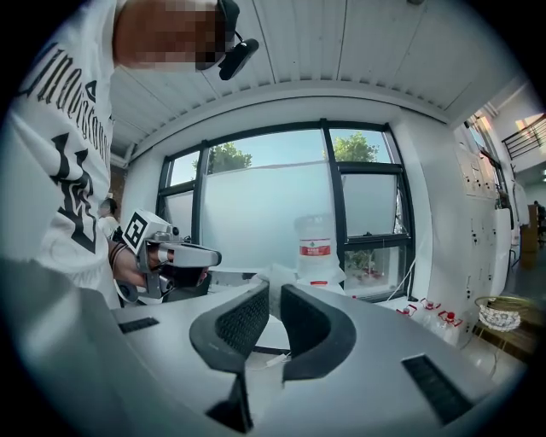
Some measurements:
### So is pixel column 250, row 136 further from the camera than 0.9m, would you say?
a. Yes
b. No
a

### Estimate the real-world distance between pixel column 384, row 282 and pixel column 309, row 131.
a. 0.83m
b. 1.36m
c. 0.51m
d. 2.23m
d

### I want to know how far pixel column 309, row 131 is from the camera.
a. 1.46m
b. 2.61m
a

